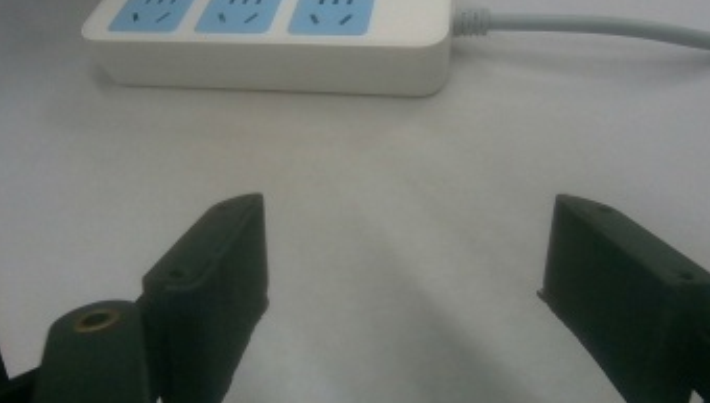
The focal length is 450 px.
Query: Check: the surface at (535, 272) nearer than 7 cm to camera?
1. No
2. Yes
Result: 1
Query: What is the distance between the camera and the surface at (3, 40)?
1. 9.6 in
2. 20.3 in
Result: 1
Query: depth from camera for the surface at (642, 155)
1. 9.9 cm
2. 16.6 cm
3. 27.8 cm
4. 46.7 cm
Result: 2
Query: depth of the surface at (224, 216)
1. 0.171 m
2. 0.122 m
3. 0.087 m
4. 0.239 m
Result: 3
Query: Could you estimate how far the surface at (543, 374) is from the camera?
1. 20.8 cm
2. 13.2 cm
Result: 2
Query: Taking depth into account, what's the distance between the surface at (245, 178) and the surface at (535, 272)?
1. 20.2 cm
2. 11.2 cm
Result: 2
